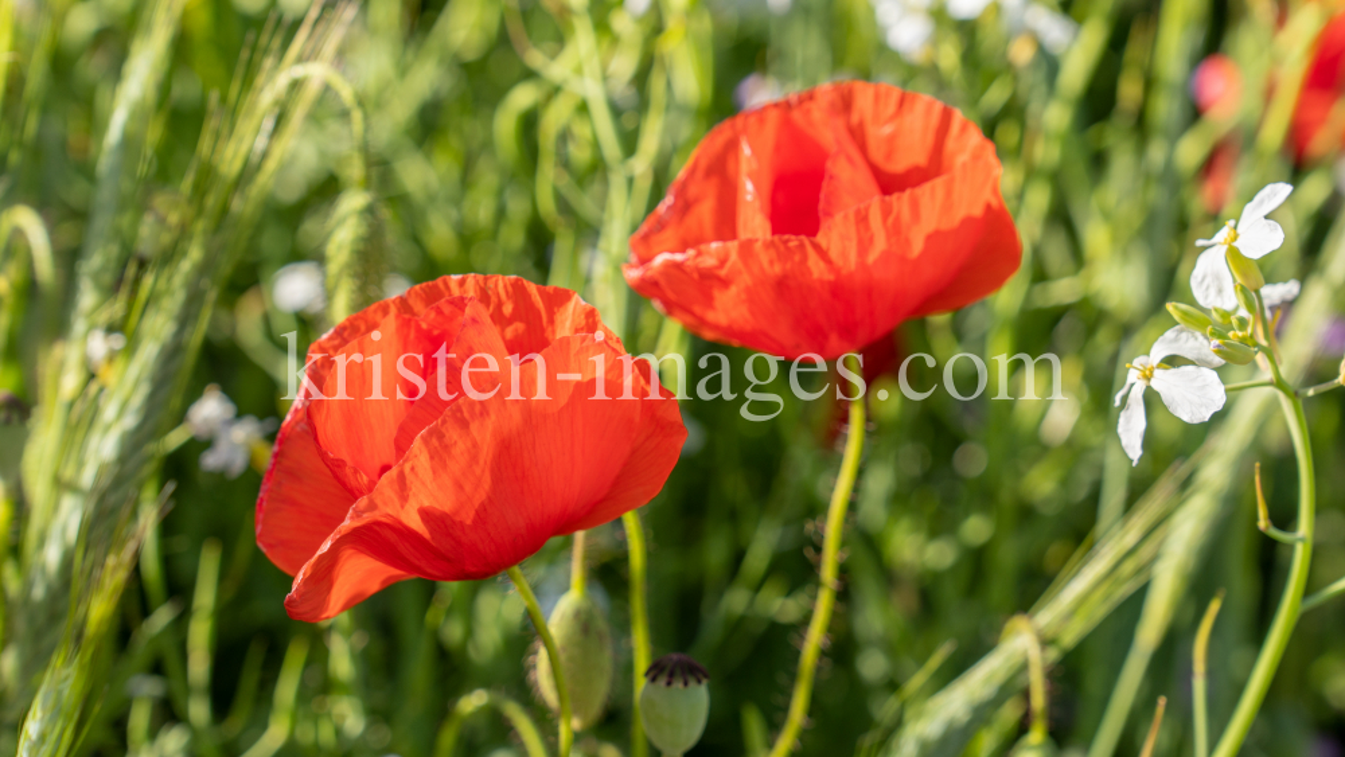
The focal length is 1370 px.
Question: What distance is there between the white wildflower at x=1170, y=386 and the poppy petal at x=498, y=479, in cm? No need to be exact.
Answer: 10 centimeters.

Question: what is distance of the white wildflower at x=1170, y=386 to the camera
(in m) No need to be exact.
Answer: 0.20 meters.

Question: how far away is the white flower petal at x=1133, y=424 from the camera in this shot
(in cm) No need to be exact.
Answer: 20 centimeters.

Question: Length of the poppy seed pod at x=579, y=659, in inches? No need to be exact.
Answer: 1 inch.

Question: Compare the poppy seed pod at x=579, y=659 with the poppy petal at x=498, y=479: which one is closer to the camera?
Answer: The poppy petal.

